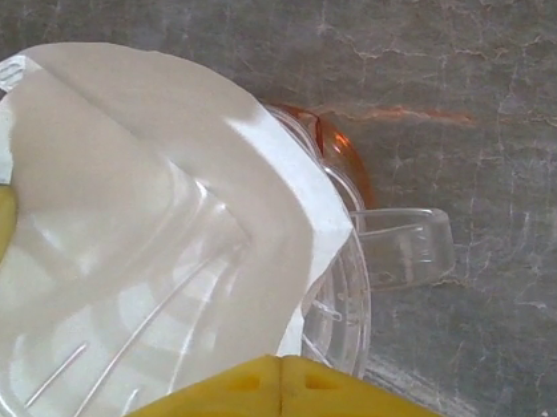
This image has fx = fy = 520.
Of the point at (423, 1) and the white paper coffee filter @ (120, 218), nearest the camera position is the white paper coffee filter @ (120, 218).
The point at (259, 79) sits 27.1 cm from the camera.
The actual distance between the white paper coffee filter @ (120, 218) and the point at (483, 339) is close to 20.7 cm.
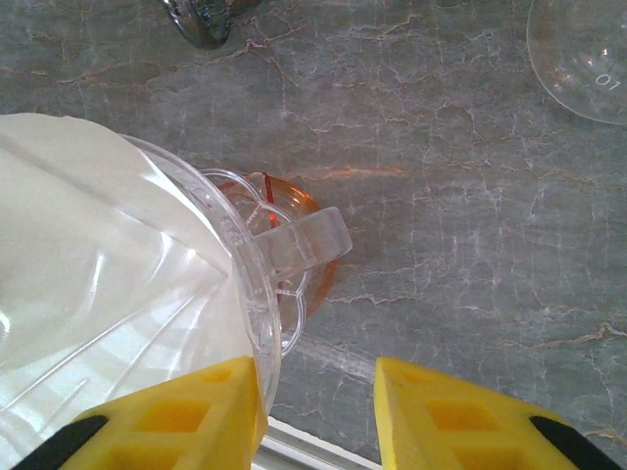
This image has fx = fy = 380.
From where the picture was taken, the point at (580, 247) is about 23.1 cm away.
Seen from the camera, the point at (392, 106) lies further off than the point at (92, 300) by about 10.6 cm.
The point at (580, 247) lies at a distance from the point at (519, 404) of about 20.6 cm.
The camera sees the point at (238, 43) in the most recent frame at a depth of 25.9 cm.
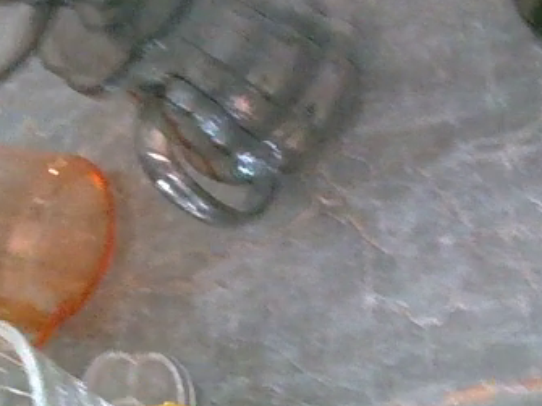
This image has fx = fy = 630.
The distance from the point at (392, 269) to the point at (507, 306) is 5.0 cm.
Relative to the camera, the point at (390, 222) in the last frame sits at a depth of 25.4 cm.
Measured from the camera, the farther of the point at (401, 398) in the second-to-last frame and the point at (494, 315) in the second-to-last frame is the point at (494, 315) in the second-to-last frame.
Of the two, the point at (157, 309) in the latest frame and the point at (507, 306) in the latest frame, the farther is the point at (157, 309) in the latest frame.
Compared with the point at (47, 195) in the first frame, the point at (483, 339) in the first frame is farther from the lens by 13.9 cm.
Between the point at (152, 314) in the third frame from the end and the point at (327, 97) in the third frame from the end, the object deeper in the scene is the point at (327, 97) in the third frame from the end.
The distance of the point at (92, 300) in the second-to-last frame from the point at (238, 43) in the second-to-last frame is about 19.6 cm.
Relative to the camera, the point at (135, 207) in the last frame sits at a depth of 36.6 cm.
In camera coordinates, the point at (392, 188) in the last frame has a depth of 25.8 cm.
